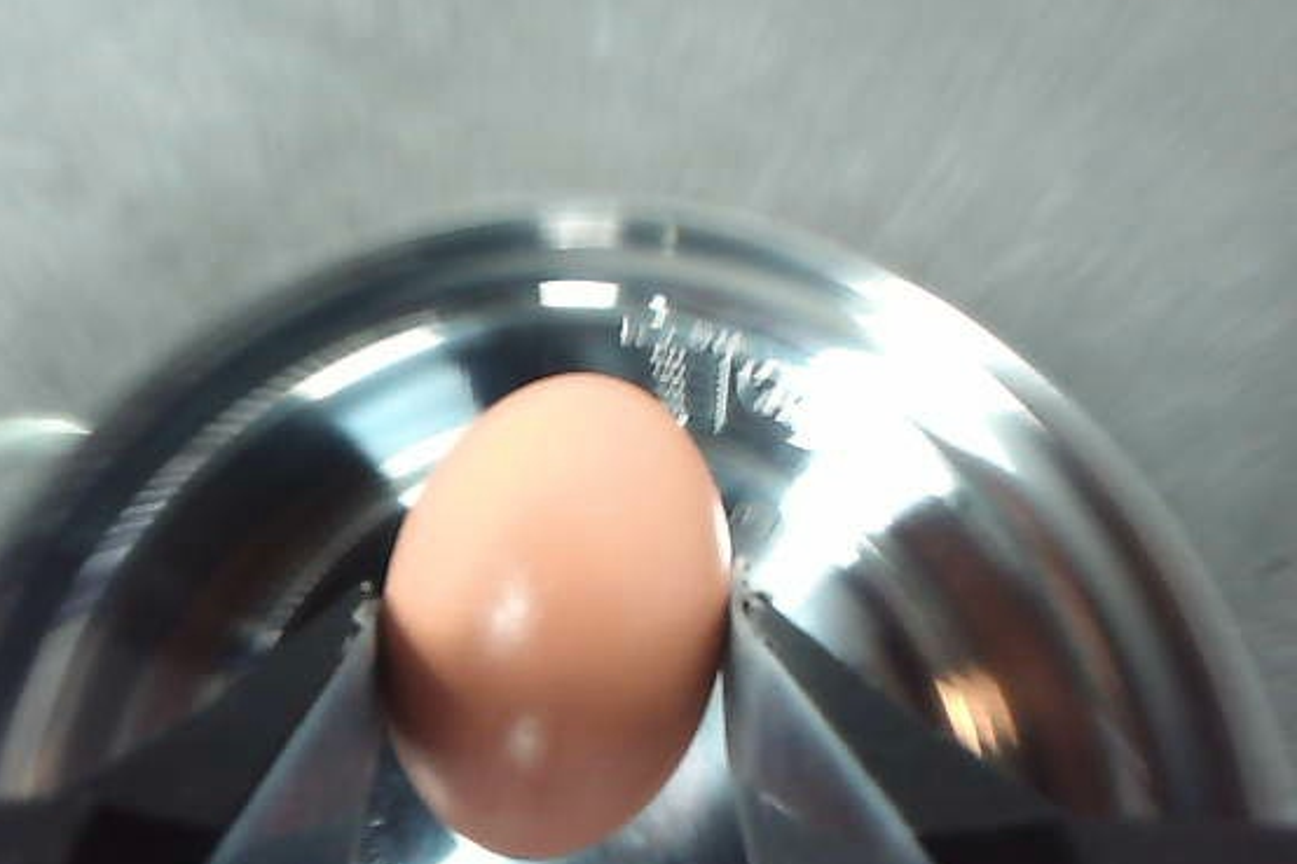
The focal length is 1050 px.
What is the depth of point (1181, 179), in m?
0.364
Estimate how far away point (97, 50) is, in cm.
44.8
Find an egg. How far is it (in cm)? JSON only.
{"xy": [553, 614], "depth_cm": 11.1}
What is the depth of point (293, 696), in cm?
9.8
